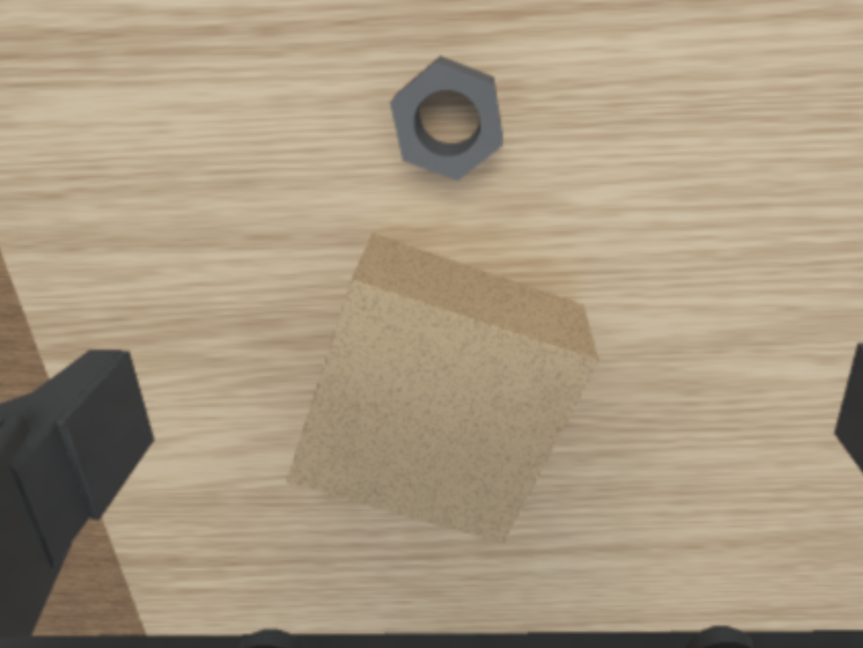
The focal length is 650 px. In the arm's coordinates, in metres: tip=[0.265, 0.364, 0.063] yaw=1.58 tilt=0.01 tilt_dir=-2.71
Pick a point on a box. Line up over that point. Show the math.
Box: pixel (442, 391)
Spot straight below the gripper: (492, 144)
Offset right in the picture ≈ -0.021 m
Offset up in the picture ≈ -0.092 m
Picture right, in the arm's axes = (cos(yaw), sin(yaw)) = (cos(1.58), sin(1.58)) = (-0.009, 1.000)
Picture up, in the arm's axes = (-sin(yaw), cos(yaw)) = (-1.000, -0.009)
Move = offset right · picture right + offset up · picture up = -0.021 · (-0.009, 1.000) + (-0.092) · (-1.000, -0.009) = (0.092, -0.020) m
New position = tip + move = (0.265, 0.364) + (0.092, -0.020) = (0.357, 0.344) m
Length of the move = √(0.092² + (-0.020)²) = 0.094 m
Lined up already (within 0.02 m)? 0.094 ≥ 0.02, so no
